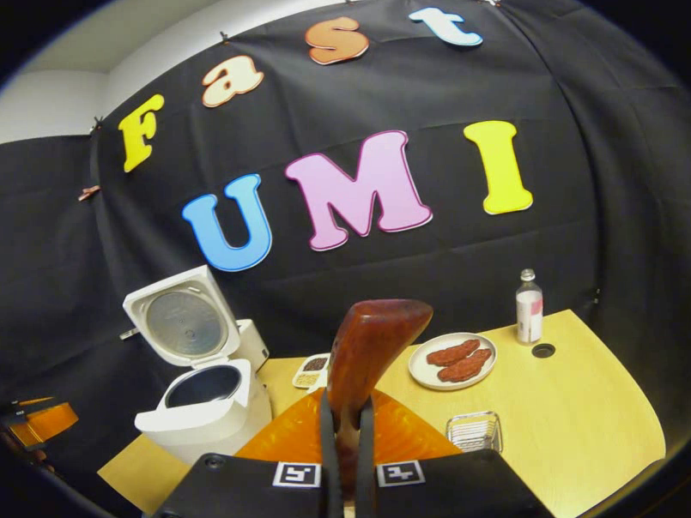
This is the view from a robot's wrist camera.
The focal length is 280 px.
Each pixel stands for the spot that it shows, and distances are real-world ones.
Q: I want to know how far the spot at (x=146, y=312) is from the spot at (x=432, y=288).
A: 75.3 cm.
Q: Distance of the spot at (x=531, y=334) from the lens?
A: 48.1 cm.
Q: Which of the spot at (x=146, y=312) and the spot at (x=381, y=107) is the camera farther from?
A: The spot at (x=381, y=107).
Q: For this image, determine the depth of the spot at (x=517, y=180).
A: 64.4 cm.
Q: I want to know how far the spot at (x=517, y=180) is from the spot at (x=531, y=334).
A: 47.5 cm.
